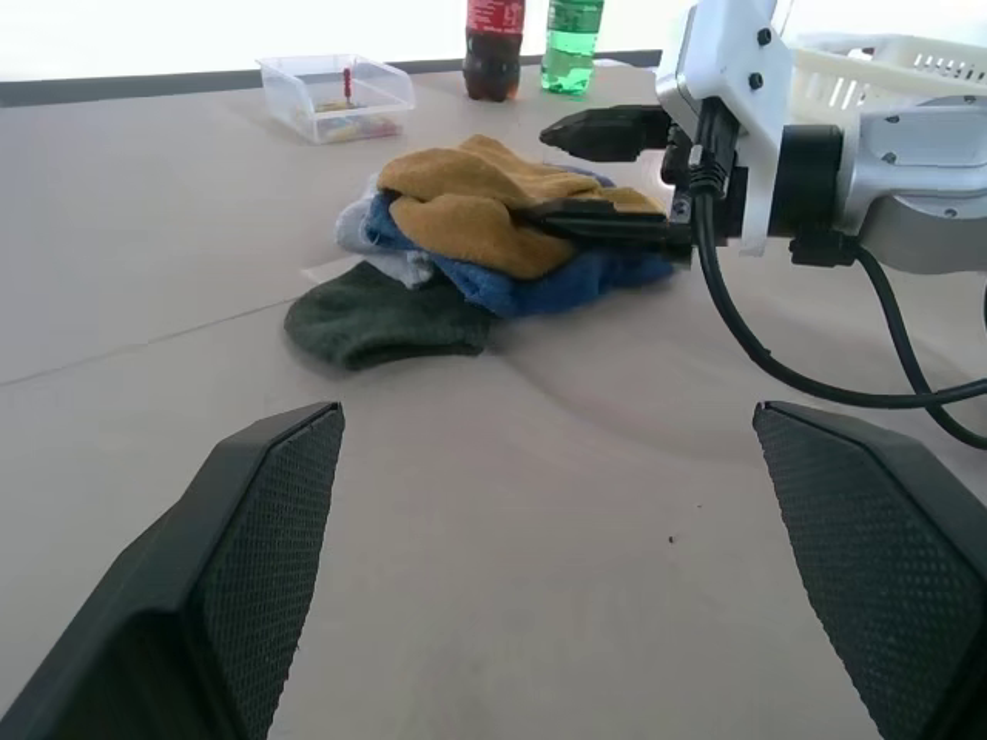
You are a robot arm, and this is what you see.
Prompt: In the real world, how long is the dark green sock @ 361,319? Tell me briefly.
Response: Roughly 9.1 cm at its longest.

